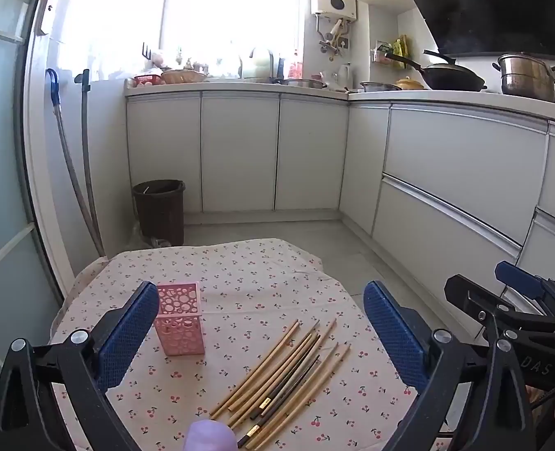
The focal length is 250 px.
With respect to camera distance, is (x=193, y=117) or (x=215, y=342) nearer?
(x=215, y=342)

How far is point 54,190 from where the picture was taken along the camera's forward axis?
503 mm

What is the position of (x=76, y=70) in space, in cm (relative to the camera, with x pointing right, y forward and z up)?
(-65.4, 51.2, 50.3)

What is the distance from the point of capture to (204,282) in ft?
1.747

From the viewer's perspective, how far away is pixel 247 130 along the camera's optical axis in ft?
4.033

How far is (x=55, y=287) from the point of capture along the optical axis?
38.5 centimetres

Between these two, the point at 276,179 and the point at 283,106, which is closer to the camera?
the point at 283,106

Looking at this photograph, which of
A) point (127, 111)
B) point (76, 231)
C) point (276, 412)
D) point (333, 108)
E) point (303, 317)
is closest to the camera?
point (276, 412)

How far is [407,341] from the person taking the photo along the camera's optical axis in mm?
74

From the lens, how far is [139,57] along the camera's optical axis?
1.085 meters

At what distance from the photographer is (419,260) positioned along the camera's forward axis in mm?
867

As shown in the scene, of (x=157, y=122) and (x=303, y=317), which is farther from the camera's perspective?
(x=157, y=122)

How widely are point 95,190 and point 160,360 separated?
770 millimetres

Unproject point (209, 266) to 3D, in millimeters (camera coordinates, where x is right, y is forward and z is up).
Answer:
(-161, 589, -99)

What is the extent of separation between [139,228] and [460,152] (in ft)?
4.376

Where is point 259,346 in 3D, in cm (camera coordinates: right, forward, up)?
(-2.9, 39.4, -20.5)

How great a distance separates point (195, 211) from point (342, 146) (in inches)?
35.78

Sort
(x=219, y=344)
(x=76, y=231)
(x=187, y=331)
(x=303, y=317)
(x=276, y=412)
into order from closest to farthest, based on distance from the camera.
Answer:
(x=276, y=412) < (x=187, y=331) < (x=219, y=344) < (x=303, y=317) < (x=76, y=231)

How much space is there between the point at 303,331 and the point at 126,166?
46.32 inches

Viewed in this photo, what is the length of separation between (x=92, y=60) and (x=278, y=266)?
0.981 meters

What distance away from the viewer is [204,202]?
134.4cm

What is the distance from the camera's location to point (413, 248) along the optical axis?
0.898 m

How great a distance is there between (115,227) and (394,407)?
1.192 meters
